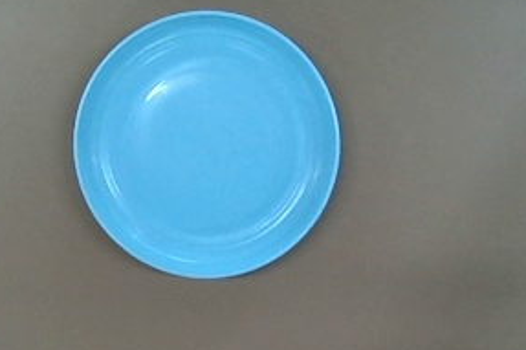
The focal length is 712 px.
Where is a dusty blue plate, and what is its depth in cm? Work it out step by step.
Location: (207, 143)
Endpoints: (73, 145), (341, 145)
Size in pixels = 341 - 73 = 268 px
Real size ≈ 20.2 cm
Depth = focal length * real size / size in pixels = 712 * 20.2 / 268 = 53.7 cm
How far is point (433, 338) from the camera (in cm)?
57.4
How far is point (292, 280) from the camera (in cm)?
56.9
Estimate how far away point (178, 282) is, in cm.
57.2
